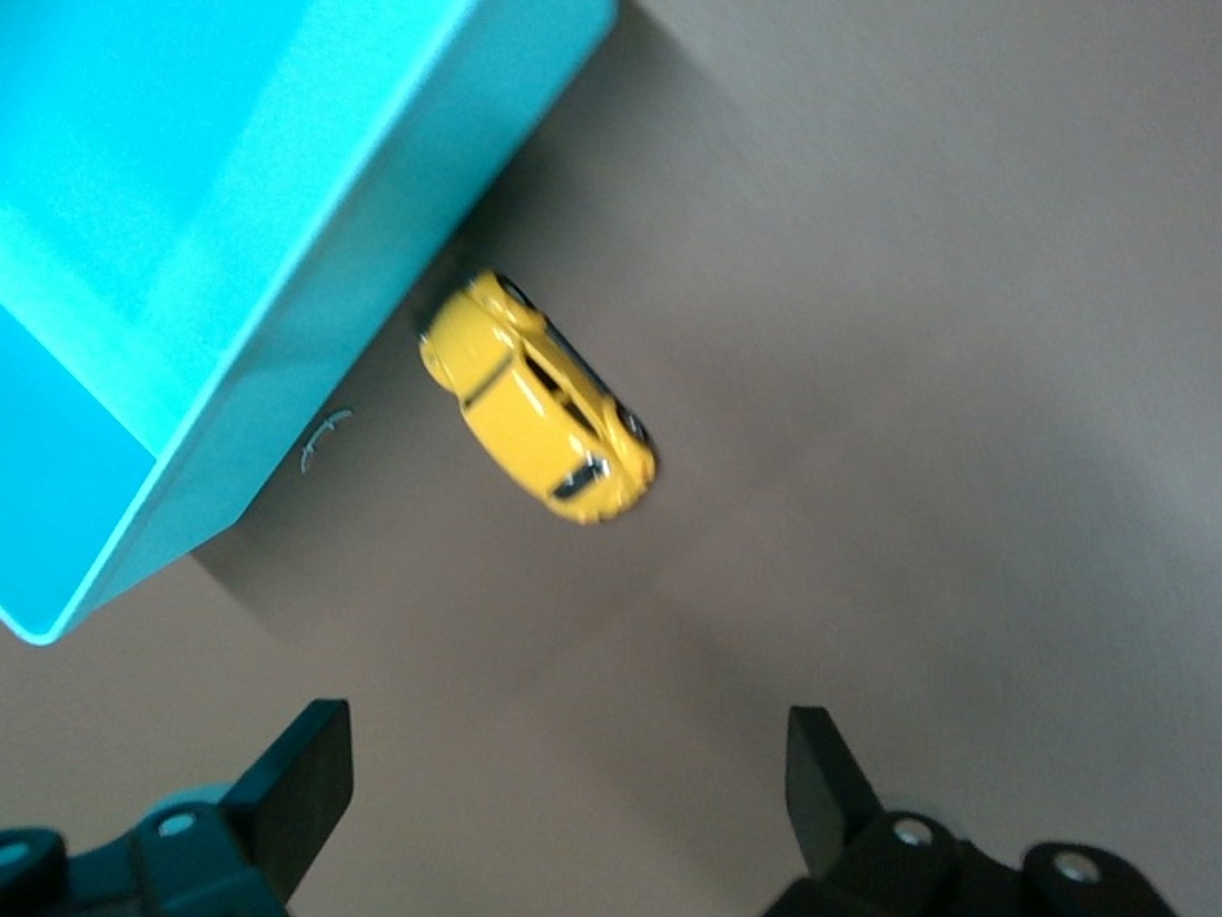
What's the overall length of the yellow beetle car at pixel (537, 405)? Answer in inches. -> Around 4.2 inches long.
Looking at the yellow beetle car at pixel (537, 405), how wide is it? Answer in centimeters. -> Approximately 5.2 centimeters.
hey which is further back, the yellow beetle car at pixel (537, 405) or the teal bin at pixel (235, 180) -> It's the teal bin.
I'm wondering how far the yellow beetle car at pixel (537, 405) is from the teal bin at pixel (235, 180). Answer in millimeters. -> It comes to 174 millimeters.
